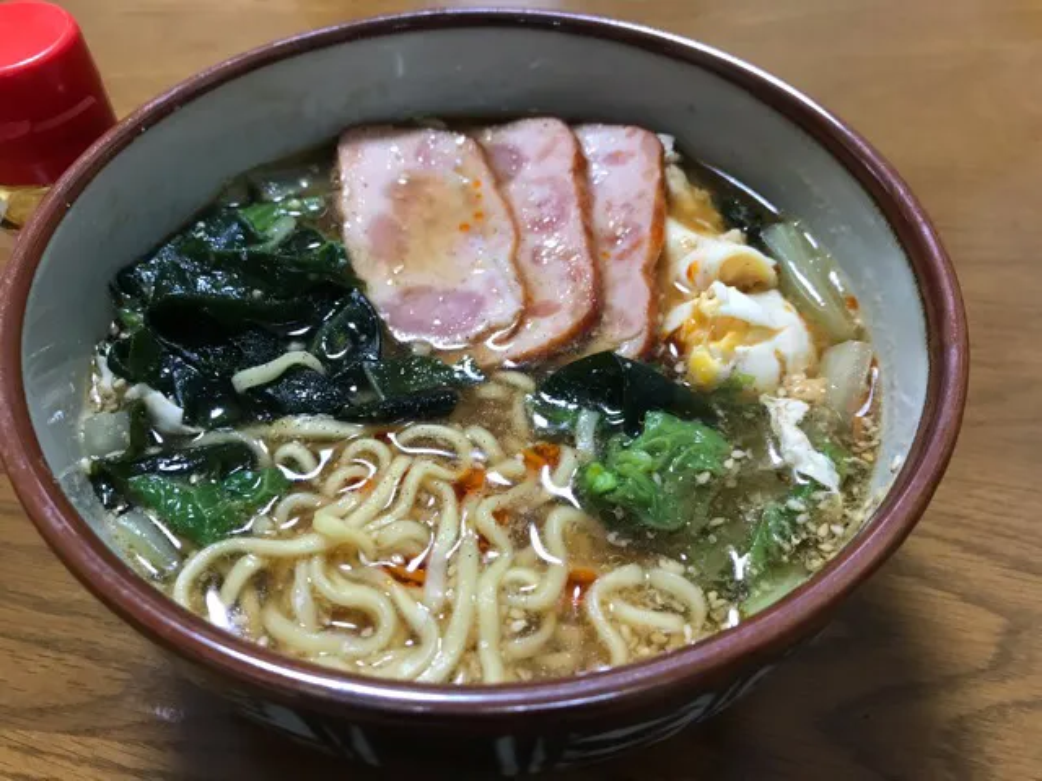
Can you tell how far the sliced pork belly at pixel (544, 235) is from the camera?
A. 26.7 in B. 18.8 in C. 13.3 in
C. 13.3 in
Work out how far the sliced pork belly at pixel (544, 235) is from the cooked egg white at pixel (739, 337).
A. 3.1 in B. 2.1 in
B. 2.1 in
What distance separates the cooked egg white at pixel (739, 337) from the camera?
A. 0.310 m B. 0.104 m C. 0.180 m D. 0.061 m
A. 0.310 m
